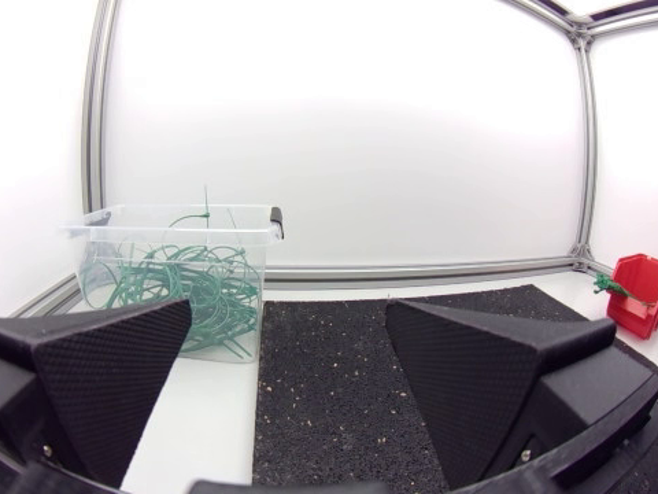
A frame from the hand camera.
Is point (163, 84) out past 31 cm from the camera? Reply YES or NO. YES
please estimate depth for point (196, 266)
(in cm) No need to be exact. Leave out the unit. 31
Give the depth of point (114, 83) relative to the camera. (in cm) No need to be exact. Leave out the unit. 46
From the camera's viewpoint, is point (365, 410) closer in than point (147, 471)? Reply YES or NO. NO
